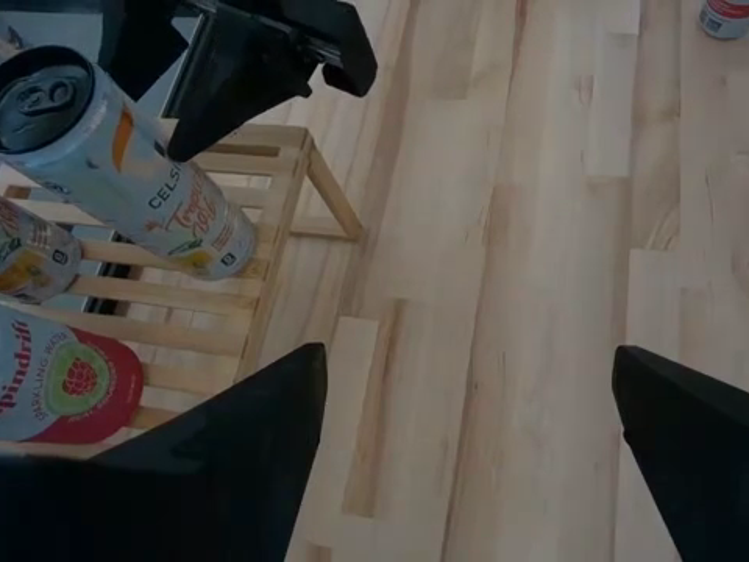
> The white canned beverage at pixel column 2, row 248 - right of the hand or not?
nope
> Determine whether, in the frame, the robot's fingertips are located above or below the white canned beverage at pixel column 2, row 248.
In the frame, the robot's fingertips are below the white canned beverage at pixel column 2, row 248.
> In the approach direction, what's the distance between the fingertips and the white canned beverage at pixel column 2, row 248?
196 millimeters ahead.
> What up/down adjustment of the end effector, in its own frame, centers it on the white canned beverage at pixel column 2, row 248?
Move the gripper 27 millimeters down.
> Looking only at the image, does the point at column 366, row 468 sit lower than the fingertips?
Yep.
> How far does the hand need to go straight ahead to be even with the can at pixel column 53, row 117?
The can at pixel column 53, row 117: 123 millimeters.
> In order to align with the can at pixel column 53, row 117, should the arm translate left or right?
Left, judging by the image.
